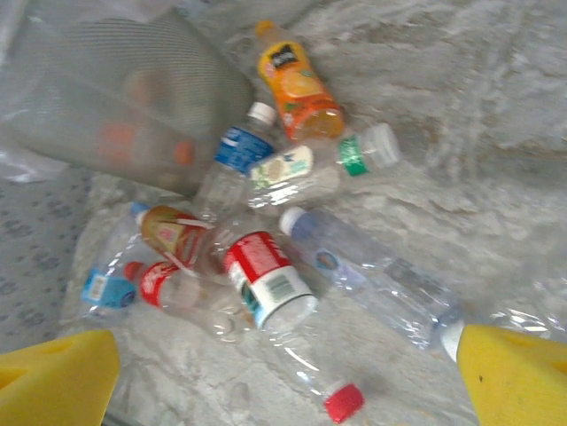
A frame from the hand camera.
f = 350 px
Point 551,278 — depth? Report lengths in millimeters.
The camera is 253 millimeters from point 551,278.
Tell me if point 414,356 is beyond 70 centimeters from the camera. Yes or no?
No.
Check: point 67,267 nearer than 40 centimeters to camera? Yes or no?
No.
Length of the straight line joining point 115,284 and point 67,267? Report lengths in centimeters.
Roughly 34.1 centimeters in a straight line.
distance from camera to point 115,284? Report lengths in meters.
Depth: 0.515 meters.
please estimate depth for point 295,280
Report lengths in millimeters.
Looks like 337 millimeters.
